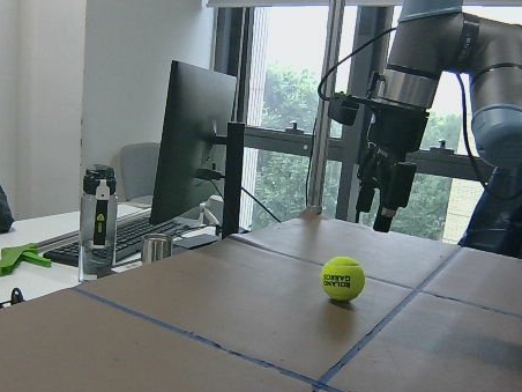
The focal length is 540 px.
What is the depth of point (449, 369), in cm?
64.2
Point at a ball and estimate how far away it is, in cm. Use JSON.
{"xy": [341, 275], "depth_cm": 80.3}
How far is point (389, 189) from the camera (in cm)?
71.7
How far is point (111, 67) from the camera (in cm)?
236.9
